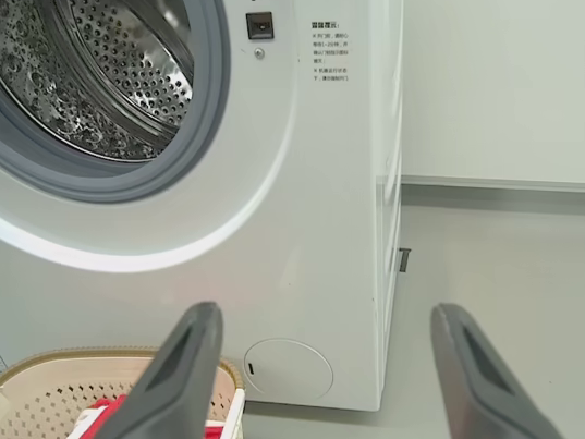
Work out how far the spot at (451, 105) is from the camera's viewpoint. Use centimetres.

99.0 centimetres or so.

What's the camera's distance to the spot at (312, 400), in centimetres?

Estimated at 61.7 centimetres.

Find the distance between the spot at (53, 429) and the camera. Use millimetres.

Around 599 millimetres.

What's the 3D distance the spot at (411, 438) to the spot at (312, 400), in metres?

Looks like 0.123 metres.

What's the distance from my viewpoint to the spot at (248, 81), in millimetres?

Roughly 460 millimetres.

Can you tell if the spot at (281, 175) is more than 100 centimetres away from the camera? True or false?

false

